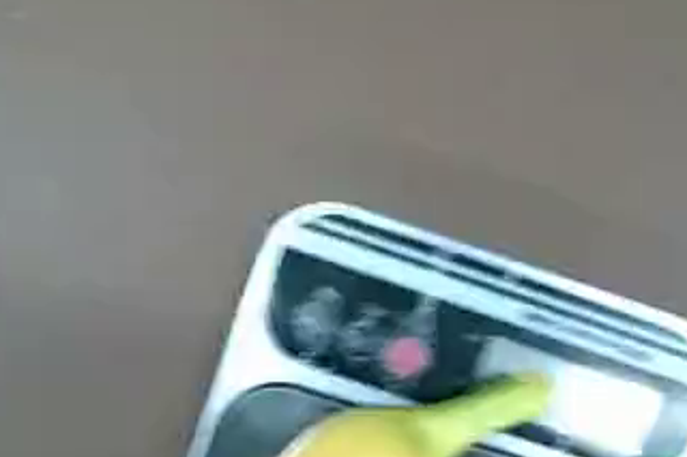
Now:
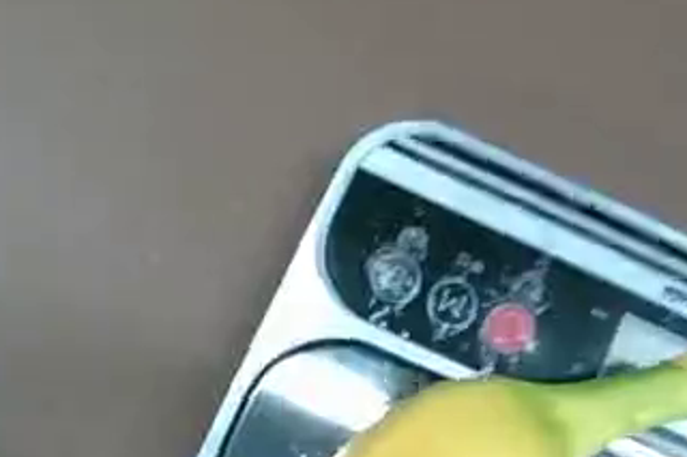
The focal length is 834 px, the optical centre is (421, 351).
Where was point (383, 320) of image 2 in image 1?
[308, 357]
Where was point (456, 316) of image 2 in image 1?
[365, 350]
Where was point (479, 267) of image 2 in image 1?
[381, 312]
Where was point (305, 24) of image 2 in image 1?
[238, 116]
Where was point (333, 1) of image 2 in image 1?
[258, 94]
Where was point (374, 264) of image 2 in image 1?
[300, 317]
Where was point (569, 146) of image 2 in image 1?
[454, 194]
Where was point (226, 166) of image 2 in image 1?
[187, 237]
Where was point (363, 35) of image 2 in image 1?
[284, 120]
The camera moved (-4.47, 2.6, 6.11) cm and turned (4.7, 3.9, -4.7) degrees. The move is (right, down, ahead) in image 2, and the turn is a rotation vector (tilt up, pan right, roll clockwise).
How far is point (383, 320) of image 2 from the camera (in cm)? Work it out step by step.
Match in image 1: (308, 357)
Lens distortion: small
With the camera's turn undone = (308, 357) rotated by (-4.7, -3.9, 4.7) degrees = (246, 414)
Parallax in x = 246 - 383 = -137 px
Pixels from centre = 246 - 421 = -175 px
Depth = (focal length * move right - pixels from centre * move ahead) / parallax = (834 * (-4.47) - (-175) * 6.11) / (-137) = (-3727.98 - (-1069.25)) / (-137) = -2658.73 / (-137) = 19.4 cm
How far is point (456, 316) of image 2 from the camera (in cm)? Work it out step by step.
Match in image 1: (365, 350)
Lens distortion: small
With the camera's turn undone = (365, 350) rotated by (-4.7, -3.9, 4.7) degrees = (305, 412)
Parallax in x = 305 - 456 = -151 px
Pixels from centre = 305 - 421 = -116 px
Depth = (focal length * move right - pixels from centre * move ahead) / parallax = (834 * (-4.47) - (-116) * 6.11) / (-151) = (-3727.98 - (-708.76)) / (-151) = -3019.22 / (-151) = 20.0 cm
